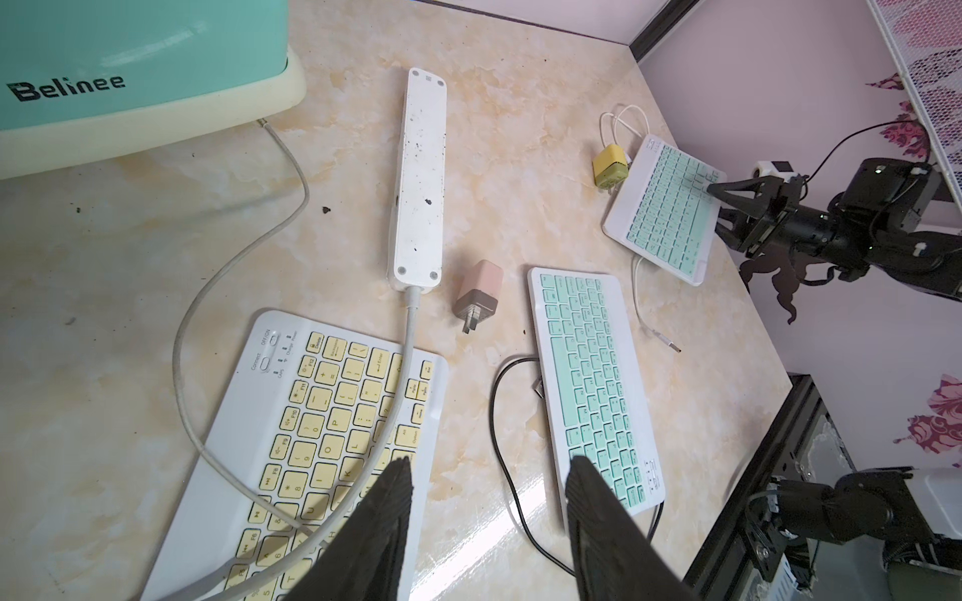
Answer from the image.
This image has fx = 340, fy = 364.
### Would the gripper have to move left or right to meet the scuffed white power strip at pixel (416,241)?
Left.

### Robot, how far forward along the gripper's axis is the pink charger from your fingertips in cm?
18.9 centimetres.

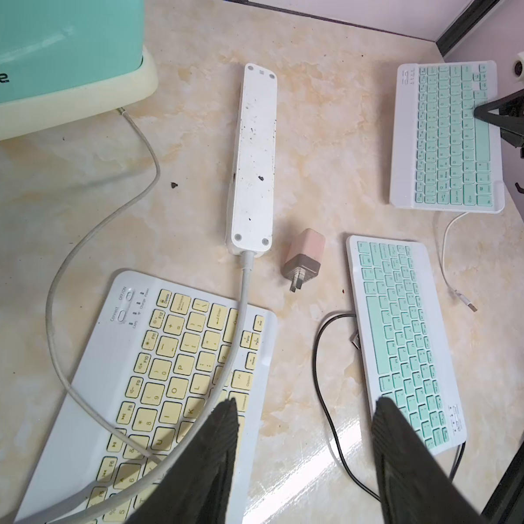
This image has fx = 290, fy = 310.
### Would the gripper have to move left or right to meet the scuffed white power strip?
Left.

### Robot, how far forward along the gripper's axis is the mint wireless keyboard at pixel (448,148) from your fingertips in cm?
38.6 centimetres.

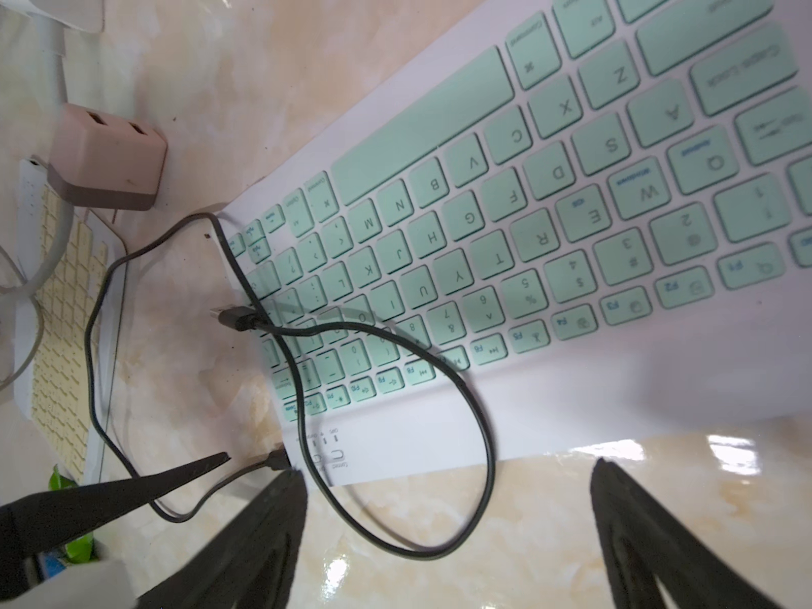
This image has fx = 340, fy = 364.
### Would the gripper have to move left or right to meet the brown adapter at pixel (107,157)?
Left.

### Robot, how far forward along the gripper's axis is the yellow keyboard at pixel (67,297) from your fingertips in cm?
18.6 centimetres.

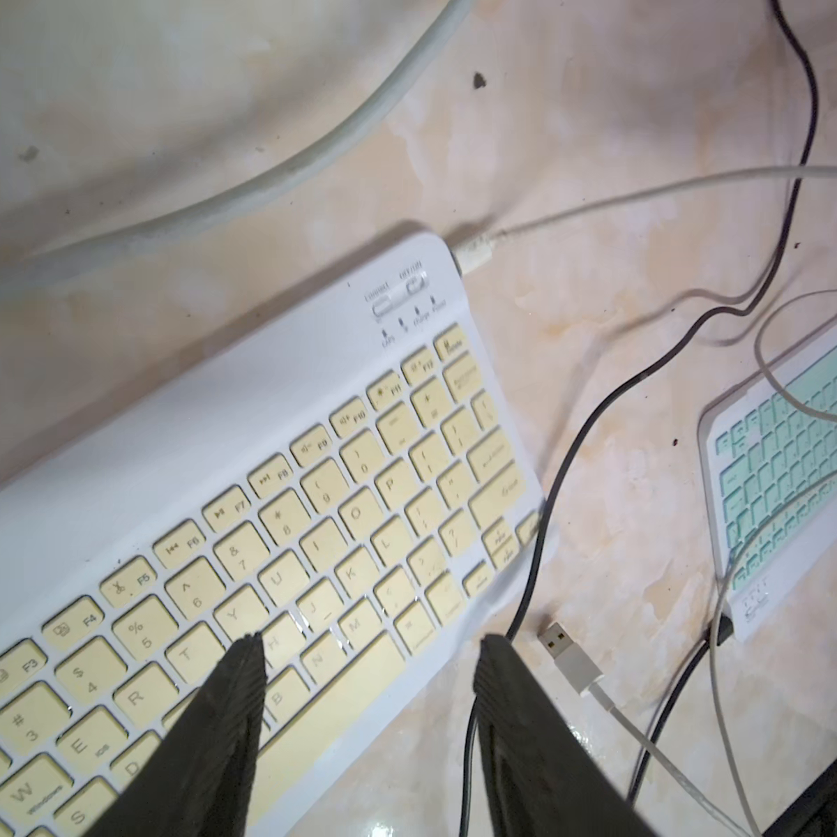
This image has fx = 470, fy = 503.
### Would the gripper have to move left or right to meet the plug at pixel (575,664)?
Right.

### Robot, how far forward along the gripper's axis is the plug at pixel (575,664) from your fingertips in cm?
8.5 centimetres.

